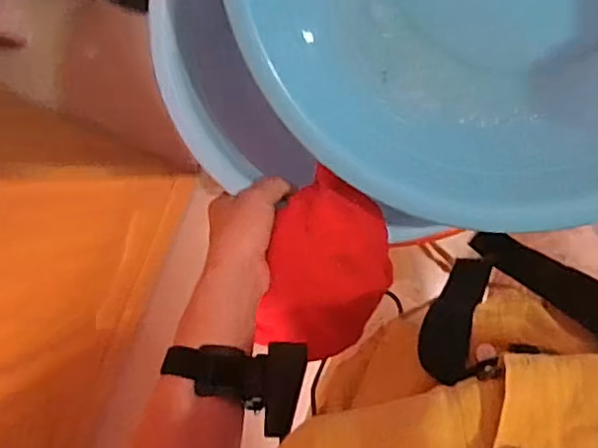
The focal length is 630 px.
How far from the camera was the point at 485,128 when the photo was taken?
0.471 m

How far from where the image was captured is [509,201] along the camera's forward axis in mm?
422

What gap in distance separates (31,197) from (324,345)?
620 millimetres

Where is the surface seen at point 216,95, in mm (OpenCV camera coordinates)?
(-72, -116, 576)

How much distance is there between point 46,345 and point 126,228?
24.4 centimetres

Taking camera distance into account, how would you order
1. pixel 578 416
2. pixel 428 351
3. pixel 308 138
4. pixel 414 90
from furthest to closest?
pixel 414 90
pixel 308 138
pixel 428 351
pixel 578 416

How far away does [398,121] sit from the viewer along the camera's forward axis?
47.3cm

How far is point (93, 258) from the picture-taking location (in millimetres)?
1116

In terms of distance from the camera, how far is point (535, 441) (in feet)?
0.832

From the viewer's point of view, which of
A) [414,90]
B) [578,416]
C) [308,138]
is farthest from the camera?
[414,90]

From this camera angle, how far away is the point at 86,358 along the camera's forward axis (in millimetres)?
1222

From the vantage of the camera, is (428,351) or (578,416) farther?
(428,351)

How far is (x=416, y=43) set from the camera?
0.498 meters

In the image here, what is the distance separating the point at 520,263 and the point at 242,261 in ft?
0.959

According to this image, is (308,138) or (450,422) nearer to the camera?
(450,422)

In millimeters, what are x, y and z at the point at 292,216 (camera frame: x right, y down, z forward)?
(-3, -6, 494)

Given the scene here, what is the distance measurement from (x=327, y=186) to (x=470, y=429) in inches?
10.01

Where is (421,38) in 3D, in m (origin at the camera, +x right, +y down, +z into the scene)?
(0.100, -0.149, 0.501)

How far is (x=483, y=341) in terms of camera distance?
14.85 inches

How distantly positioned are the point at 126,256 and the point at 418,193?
34.02 inches

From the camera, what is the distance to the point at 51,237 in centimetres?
102.3

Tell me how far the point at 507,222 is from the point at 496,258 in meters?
0.219
